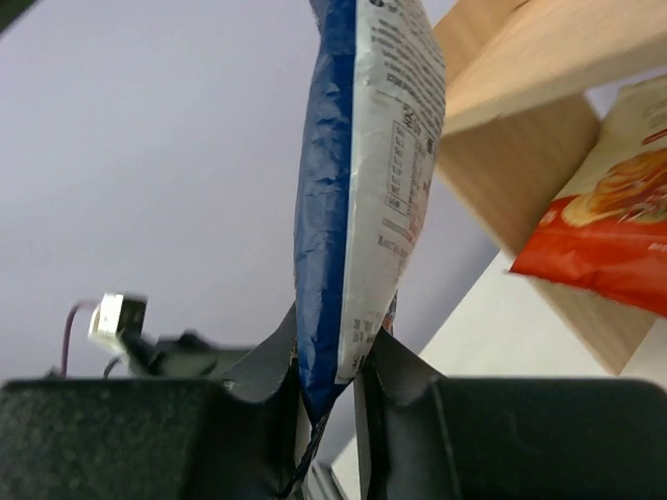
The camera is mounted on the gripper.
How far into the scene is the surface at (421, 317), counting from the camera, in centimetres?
It's roughly 91.3 cm from the lens.

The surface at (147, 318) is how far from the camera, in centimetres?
73.2 cm.

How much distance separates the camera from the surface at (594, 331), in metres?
Looks like 0.508 m.

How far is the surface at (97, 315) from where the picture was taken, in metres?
About 0.400 m from the camera.

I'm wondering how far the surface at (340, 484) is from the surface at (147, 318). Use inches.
That's roughly 18.7 in.

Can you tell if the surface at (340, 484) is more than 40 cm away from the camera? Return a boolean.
true

